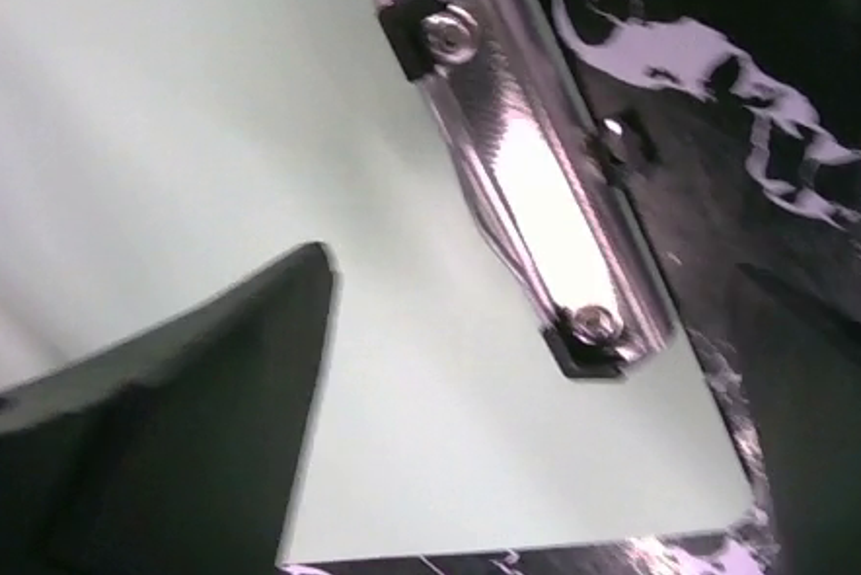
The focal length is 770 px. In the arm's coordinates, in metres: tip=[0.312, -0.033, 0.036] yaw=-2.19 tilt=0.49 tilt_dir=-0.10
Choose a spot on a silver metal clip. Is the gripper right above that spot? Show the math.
Silver metal clip: at (538, 168)
Going straight down, the gripper lands at: (549, 227)
Offset right in the image ≈ -0.002 m
Offset up in the image ≈ 0.015 m
Image right, in the arm's axes = (cos(yaw), sin(yaw)) = (cos(-2.19), sin(-2.19)) = (-0.580, -0.814)
Image up, in the arm's axes = (-sin(yaw), cos(yaw)) = (0.814, -0.580)
Move = offset right × image right + offset up × image up = -0.002 × (-0.580, -0.814) + 0.015 × (0.814, -0.580) = (0.013, -0.007) m
New position = tip + move = (0.312, -0.033) + (0.013, -0.007) = (0.325, -0.040) m
Length of the move = √(0.013² + (-0.007)²) = 0.015 m
Lined up (within 0.02 m)? 0.015 < 0.02, so yes
